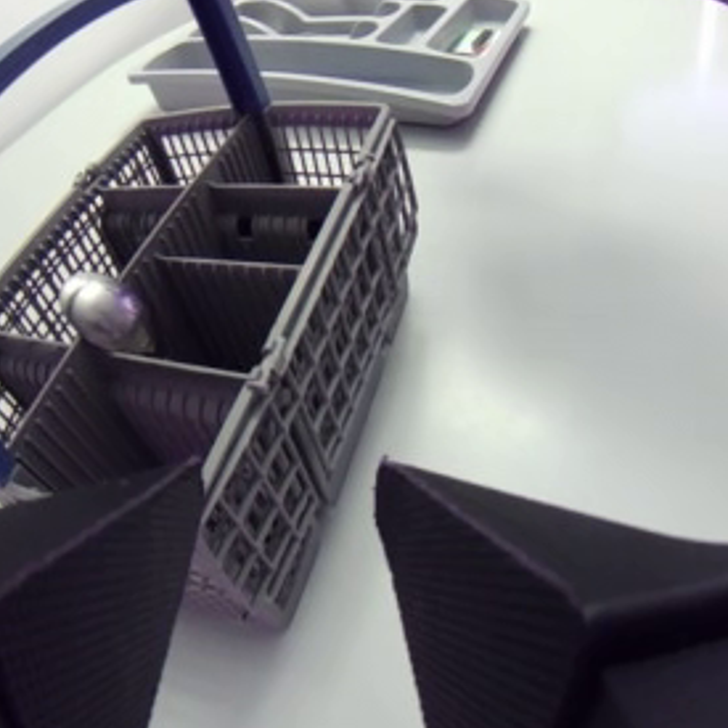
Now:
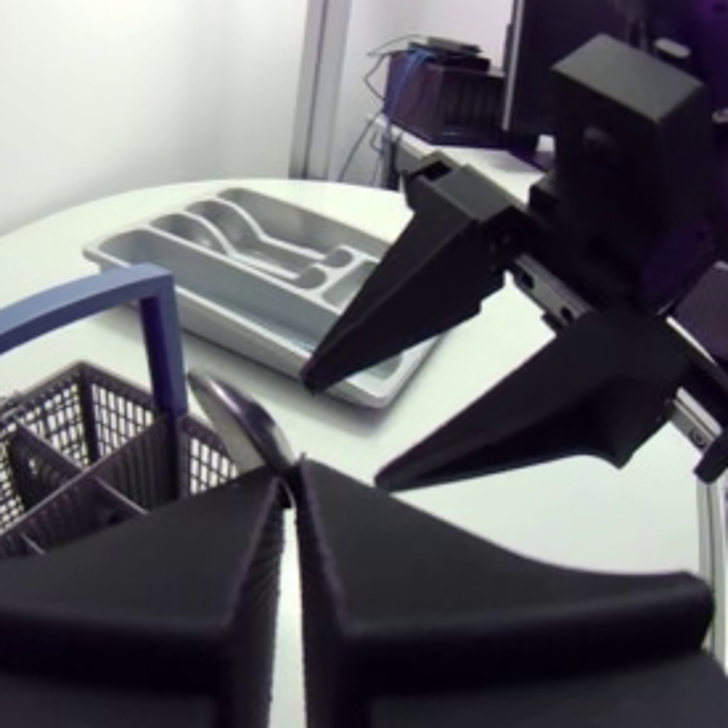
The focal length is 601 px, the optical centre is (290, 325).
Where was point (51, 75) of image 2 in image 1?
out of view
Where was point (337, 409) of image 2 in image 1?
[421, 133]
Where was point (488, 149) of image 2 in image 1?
out of view
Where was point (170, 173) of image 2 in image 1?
hidden
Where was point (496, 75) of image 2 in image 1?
out of view
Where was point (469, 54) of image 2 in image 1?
out of view
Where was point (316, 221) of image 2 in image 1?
out of view
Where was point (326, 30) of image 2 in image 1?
out of view
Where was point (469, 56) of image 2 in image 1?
out of view
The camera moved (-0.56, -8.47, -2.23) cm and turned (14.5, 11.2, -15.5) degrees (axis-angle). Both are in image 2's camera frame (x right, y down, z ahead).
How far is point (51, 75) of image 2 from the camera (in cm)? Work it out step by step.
Match in image 1: out of view, so can't triangulate
Depth ≈ 75.0 cm
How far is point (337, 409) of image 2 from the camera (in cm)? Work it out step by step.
Match in image 1: (421, 133)
Lens distortion: too large to triangulate
Depth ≈ 52.2 cm
